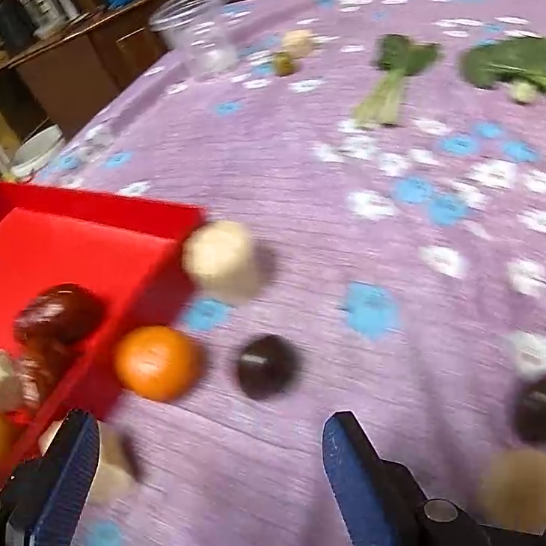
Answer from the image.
Is the orange located at <156, 363> too wide to grasp if the fingers open to 3 cm? -> yep
Seen from the camera, does the orange located at <156, 363> appear farther or closer than the tray located at <96, 221>? -> closer
Keeping the camera still, which direction would the tray located at <96, 221> have to move to be centred left-to-right in the image? Answer left or right. -> right
To put the orange located at <156, 363> at the tray located at <96, 221>, which way in the frame must it move? Answer with up or down. -> up
which way must the orange located at <156, 363> travel sideways to end up centred in the photo? -> right
